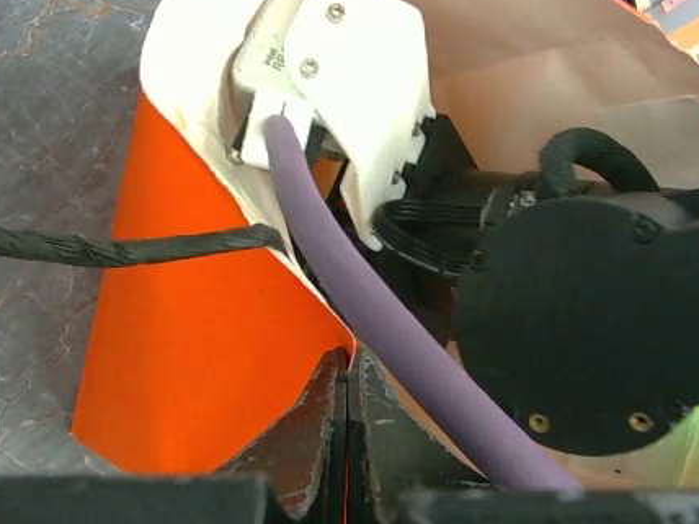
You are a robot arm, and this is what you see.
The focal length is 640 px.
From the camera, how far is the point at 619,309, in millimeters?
approx. 126 millimeters
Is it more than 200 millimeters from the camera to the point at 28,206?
yes
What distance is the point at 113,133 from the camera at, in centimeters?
approx. 36 centimeters
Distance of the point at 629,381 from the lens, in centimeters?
approx. 13 centimeters
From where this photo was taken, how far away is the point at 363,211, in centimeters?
approx. 20 centimeters
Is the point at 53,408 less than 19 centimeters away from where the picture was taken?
no
